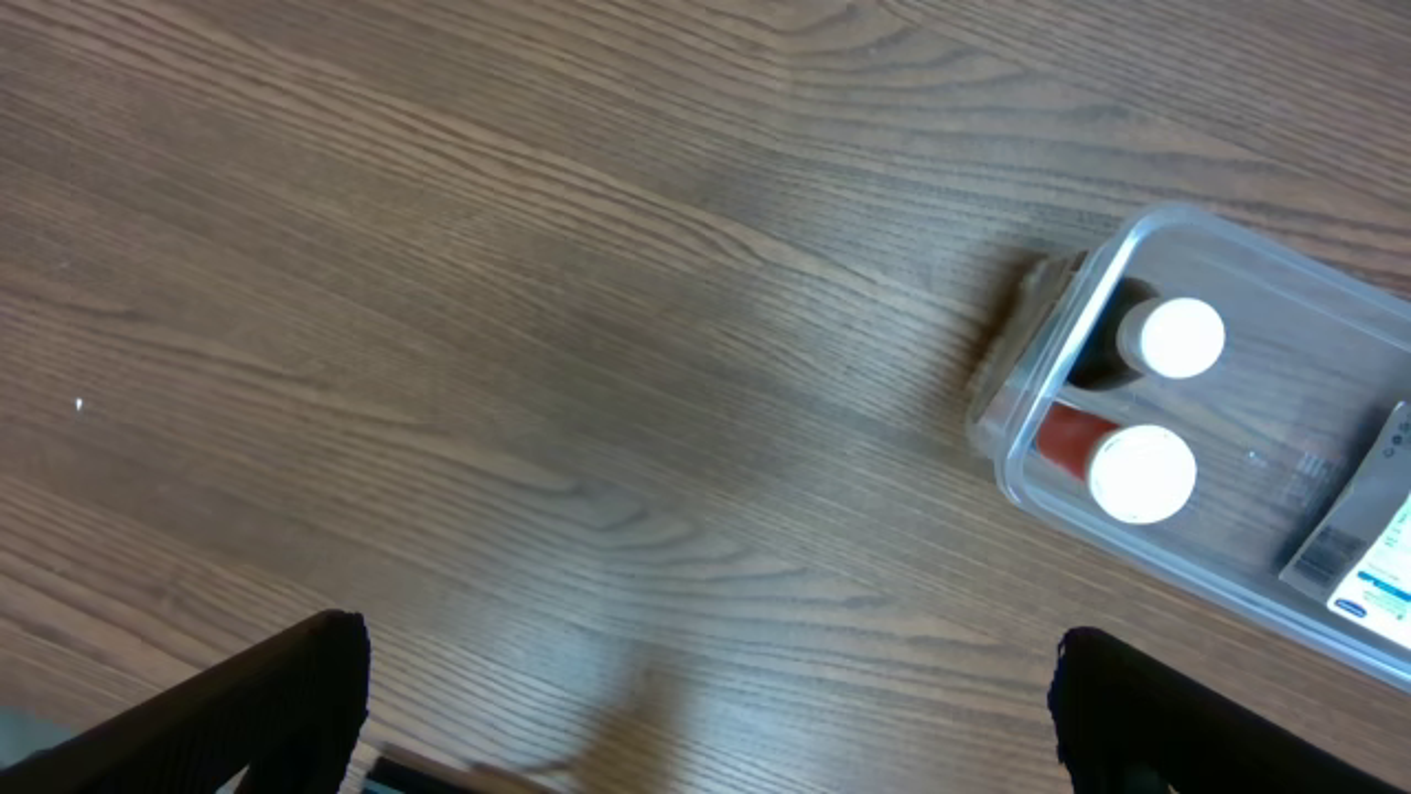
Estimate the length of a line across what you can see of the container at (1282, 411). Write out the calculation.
Actual size ≈ 16.9 cm
Edges: (1170, 581), (1317, 263)
Size in pixels = √((1317 − 1170)² + (581 − 263)²) = 350 px
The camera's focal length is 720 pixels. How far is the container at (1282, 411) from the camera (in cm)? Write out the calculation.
Depth = focal length × actual size ÷ size in pixels = 720 × 16.9 ÷ 350 = 34.8 cm
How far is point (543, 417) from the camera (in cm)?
39.5
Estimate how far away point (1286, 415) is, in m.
0.373
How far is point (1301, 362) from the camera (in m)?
0.369
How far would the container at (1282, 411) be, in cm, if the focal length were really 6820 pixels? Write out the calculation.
Depth = focal length × actual size ÷ size in pixels = 6820 × 16.9 ÷ 350 = 329.3 cm
